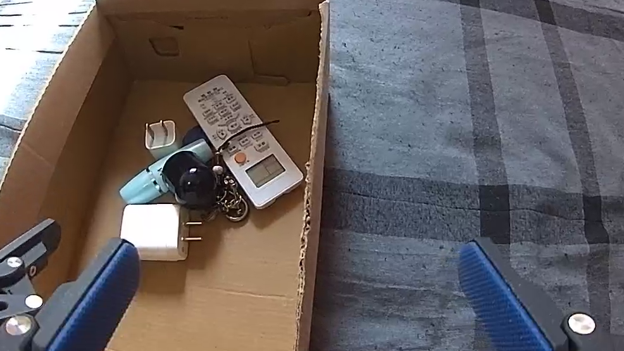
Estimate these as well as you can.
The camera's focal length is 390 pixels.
(1) Which direction, right or left as seen by the camera, moves the white remote located at (264, 171) horizontally farther from the white charger block located at (156, 228)?
Solution: right
(2) A curtain drawn across the picture starting from the right side would cover which first, the white remote located at (264, 171) or the white charger block located at (156, 228)?
Solution: the white remote
(3) After spinning the image half a turn, is the cardboard box located at (212, 337) on the right-hand side?
Solution: yes
